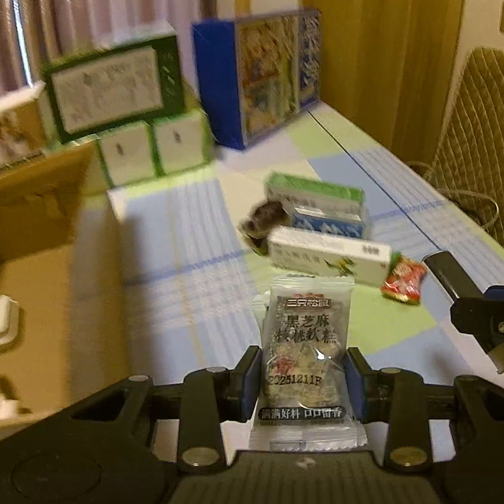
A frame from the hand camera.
How far should the jaws open to grab the red candy packet in centimeters?
3.5 centimetres wide.
I want to know how far the cardboard box at pixel (19, 235) is from the camera. [centimeters]
I'd say 36.2 centimetres.
